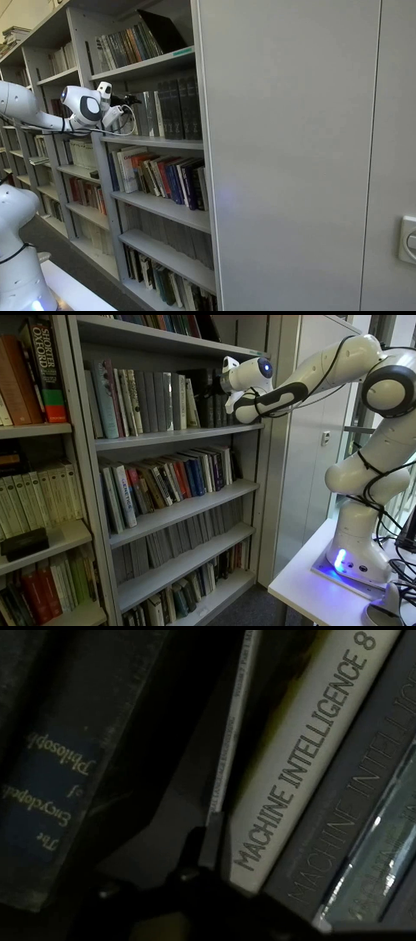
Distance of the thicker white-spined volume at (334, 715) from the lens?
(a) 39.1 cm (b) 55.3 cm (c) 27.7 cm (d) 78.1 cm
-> c
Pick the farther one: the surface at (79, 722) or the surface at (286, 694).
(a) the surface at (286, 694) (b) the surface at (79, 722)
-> a
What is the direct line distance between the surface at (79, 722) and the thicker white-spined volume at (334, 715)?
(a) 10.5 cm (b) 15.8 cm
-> b
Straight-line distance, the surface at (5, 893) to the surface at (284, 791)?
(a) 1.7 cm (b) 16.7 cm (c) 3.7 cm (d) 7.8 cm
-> b
